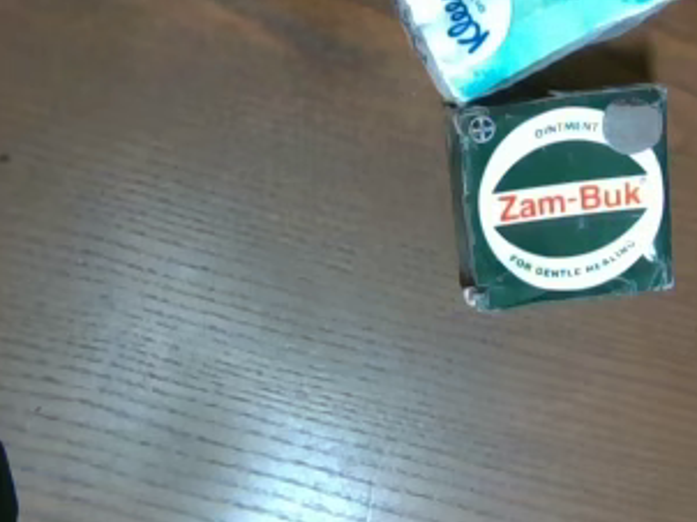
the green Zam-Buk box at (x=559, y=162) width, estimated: 64 mm
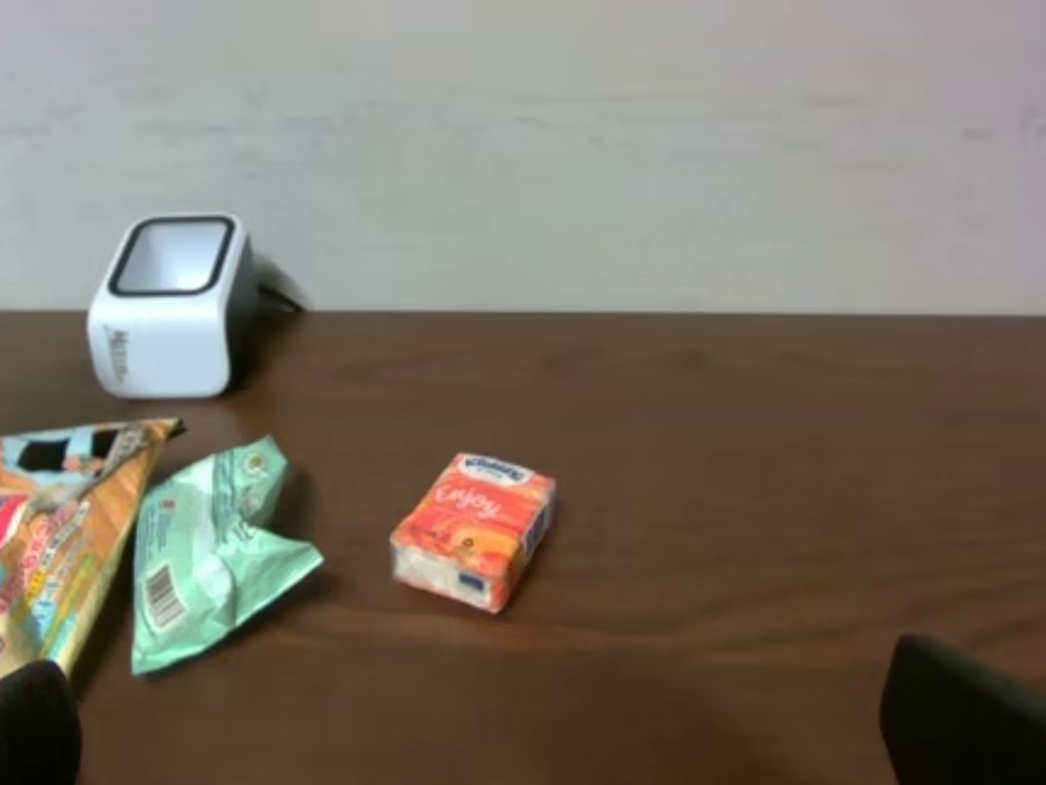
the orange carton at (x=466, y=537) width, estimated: 55 mm
